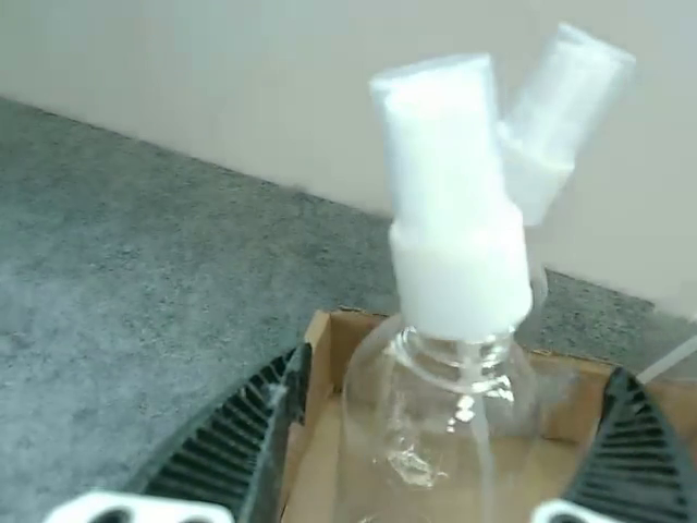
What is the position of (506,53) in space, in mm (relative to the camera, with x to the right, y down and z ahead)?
(77, -110, 261)

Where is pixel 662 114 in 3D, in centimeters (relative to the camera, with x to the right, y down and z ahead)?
(15.0, -7.3, 24.5)

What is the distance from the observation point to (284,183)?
14.12 inches

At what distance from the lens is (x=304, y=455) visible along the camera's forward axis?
0.587 ft

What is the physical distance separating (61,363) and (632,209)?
0.290m

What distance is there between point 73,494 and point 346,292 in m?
0.146

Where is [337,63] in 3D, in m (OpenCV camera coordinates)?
(-0.014, -0.121, 0.301)

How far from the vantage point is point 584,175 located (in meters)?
0.273

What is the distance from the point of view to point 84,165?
1.135ft

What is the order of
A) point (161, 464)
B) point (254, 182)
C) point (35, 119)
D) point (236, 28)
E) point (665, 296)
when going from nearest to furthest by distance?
point (161, 464), point (665, 296), point (236, 28), point (254, 182), point (35, 119)

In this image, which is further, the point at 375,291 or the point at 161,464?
the point at 375,291

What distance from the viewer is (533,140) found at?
10.8 centimetres

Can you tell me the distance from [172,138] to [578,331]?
0.317m

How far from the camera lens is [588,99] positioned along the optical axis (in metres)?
0.104

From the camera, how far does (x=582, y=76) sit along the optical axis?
10.2 centimetres

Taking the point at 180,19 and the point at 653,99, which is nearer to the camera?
the point at 653,99

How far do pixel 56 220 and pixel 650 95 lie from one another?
32.9cm

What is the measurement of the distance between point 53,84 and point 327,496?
409 mm

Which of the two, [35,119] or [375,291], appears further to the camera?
[35,119]

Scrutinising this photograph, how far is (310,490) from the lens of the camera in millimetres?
169

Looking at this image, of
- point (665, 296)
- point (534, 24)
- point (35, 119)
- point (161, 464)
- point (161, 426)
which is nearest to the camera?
point (161, 464)

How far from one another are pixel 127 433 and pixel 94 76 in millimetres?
317

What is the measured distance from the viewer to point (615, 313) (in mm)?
272
